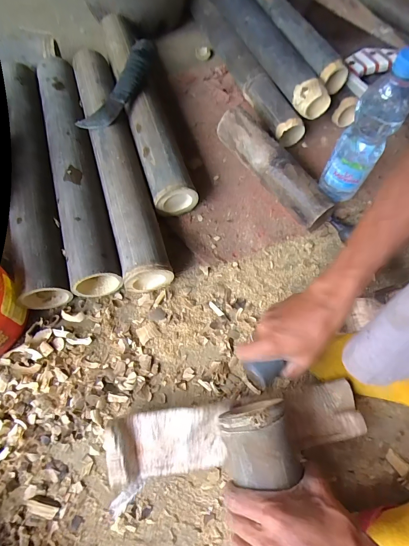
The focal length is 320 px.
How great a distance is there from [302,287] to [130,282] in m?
0.268

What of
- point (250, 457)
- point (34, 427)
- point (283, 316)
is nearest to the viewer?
point (250, 457)

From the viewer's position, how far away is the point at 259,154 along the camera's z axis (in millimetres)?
527

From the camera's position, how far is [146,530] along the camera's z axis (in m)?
0.369

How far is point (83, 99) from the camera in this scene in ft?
1.927

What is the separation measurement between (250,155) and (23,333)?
17.74 inches

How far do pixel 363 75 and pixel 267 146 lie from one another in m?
0.261

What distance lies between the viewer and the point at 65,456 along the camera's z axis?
395 millimetres

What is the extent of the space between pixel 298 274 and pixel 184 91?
1.570 ft

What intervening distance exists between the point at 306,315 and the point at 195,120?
0.481 m

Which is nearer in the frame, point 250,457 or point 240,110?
point 250,457

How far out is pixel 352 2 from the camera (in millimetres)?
644

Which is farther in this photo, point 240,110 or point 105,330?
point 240,110

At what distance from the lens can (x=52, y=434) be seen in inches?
15.81

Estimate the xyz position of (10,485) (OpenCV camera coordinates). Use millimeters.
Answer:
(-230, 251, 376)

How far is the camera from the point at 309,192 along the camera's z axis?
49.6 centimetres

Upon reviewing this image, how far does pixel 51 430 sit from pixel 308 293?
1.187 feet

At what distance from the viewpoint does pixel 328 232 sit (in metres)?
0.543

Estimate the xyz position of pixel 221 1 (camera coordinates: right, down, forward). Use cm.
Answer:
(3.9, -62.9, 73.8)

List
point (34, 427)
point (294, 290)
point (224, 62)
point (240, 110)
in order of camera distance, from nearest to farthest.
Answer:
point (34, 427) → point (294, 290) → point (240, 110) → point (224, 62)

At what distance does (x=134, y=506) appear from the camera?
1.242ft

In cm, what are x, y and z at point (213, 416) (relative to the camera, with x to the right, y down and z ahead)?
(1.1, 17.0, 37.6)
